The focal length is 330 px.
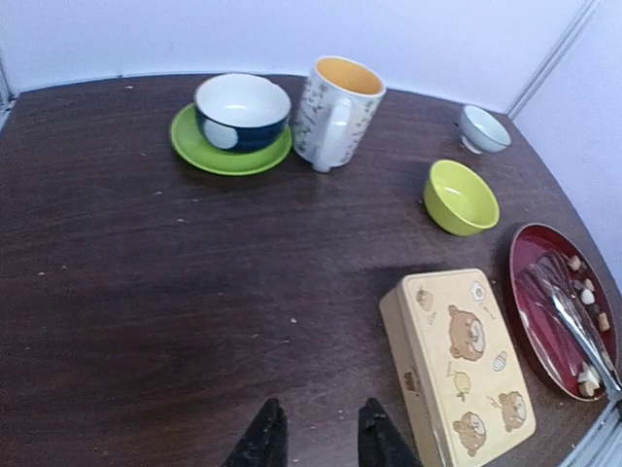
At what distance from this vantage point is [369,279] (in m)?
0.345

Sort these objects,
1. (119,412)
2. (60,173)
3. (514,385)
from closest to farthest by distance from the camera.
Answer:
(119,412)
(514,385)
(60,173)

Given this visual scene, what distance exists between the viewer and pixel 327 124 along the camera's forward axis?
0.347m

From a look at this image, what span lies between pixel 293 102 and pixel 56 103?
37.4 cm

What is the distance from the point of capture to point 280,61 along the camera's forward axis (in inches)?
20.41

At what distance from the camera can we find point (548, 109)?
0.692 metres

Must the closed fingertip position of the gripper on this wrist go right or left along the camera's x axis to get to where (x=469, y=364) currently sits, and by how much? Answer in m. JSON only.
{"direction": "right", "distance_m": 0.137}

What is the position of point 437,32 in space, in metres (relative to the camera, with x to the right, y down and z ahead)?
(0.236, -0.420, 0.532)

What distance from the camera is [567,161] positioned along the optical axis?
0.675 metres

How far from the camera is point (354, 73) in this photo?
365 millimetres

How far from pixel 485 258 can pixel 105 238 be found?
46.8cm

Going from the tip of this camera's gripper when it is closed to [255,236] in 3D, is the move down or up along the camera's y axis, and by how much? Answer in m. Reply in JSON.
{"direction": "up", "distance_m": 0.060}

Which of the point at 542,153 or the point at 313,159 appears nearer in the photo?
the point at 313,159

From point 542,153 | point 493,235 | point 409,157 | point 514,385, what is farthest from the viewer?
point 542,153

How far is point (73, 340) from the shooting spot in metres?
0.222

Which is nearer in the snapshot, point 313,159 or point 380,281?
point 380,281

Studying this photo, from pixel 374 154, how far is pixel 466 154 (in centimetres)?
21.5

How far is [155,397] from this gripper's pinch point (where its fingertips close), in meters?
0.201

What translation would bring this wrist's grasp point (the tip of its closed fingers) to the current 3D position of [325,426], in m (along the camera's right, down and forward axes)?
(0.004, 0.104, 0.159)

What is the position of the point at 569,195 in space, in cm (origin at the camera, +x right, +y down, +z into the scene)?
(65.8, -12.7, 68.6)

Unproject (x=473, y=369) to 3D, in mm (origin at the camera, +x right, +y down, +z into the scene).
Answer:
(142, 116, 264)

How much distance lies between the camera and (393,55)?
0.566 m

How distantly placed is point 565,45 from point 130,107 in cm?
98.0

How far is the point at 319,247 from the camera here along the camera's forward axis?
1.140 feet

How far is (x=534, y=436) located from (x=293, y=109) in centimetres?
56.0

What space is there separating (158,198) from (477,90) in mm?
762
